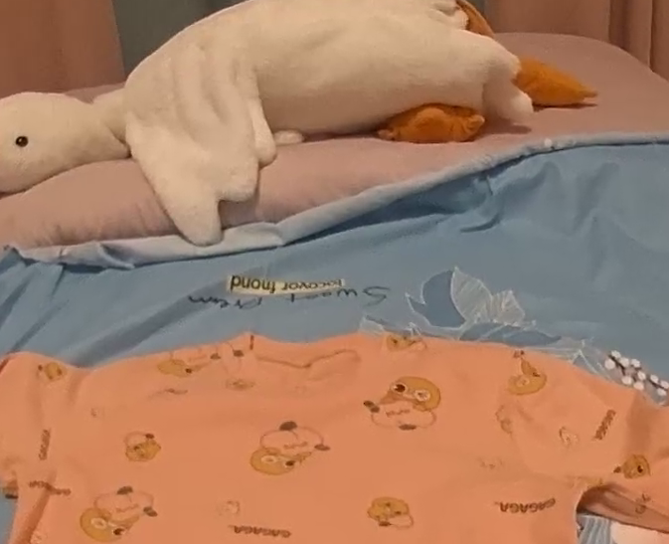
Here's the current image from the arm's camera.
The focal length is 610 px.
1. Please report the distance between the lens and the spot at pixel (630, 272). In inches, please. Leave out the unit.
21.1
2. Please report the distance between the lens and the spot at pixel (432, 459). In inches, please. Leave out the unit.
13.8
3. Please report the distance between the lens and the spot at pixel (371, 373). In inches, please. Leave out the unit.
16.5
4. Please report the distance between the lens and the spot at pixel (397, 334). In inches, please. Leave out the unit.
18.4
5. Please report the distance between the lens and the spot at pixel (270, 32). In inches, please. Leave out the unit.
26.9
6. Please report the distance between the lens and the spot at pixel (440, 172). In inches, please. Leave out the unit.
24.6
